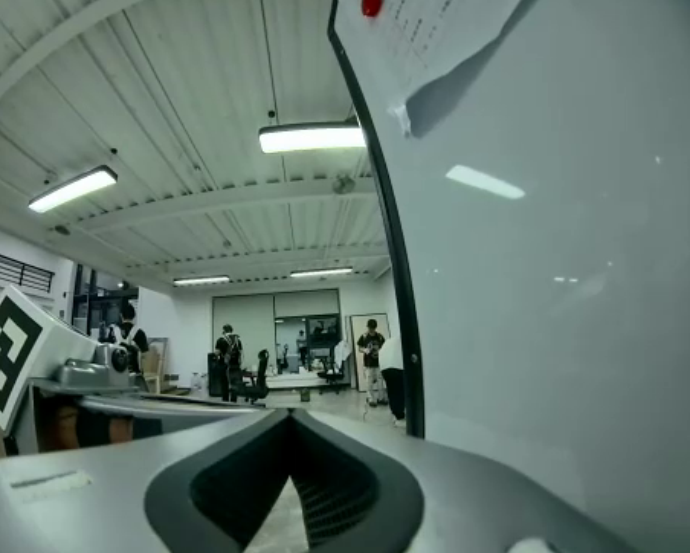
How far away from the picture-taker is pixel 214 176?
80.07 inches

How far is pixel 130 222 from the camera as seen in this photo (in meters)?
1.980

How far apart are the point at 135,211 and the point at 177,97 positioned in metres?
1.649

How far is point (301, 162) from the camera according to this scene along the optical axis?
7.038 ft

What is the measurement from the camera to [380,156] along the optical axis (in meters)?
0.185

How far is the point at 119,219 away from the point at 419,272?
3.339m

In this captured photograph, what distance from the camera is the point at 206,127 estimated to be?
4.873 feet

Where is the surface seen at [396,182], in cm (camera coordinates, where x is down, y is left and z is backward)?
(-6.8, -3.8, -16.5)

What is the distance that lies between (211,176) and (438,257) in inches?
101.13

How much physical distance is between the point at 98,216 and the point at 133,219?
2.210 feet

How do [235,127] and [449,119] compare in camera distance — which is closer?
[449,119]

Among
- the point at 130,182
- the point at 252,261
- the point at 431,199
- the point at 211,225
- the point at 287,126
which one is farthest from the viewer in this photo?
the point at 252,261

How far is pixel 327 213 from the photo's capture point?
121.57 inches

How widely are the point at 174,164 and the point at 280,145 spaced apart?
3.851ft

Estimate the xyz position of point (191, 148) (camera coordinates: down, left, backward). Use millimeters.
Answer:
(-1171, 1292, -1627)

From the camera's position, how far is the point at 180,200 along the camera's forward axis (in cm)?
212.7

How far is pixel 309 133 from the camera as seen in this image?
1424mm

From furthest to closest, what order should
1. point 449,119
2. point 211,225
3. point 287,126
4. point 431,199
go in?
point 211,225, point 287,126, point 431,199, point 449,119

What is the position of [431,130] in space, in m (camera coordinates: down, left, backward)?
(-0.082, -0.051, -0.120)

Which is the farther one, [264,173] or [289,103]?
[264,173]

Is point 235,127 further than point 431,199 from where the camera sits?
Yes

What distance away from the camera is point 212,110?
1.363m

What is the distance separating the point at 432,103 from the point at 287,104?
1.883m
